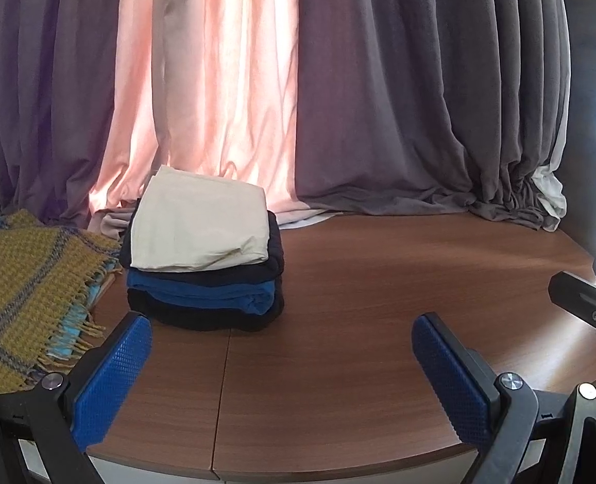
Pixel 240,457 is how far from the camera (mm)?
It's roughly 302mm from the lens.
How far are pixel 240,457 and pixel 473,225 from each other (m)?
Around 0.773m, point to point.
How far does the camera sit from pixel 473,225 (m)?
The depth is 0.767m.
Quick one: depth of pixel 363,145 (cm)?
68.2cm.
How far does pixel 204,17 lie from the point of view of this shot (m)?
Close to 0.487m.
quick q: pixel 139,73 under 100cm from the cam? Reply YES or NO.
YES
